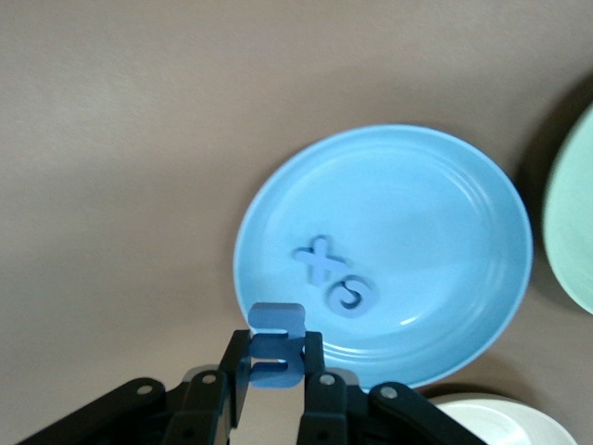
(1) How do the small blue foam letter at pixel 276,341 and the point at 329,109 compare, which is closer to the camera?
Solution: The small blue foam letter at pixel 276,341.
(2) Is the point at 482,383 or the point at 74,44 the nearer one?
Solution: The point at 74,44.
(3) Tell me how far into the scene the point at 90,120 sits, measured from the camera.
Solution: About 236mm.
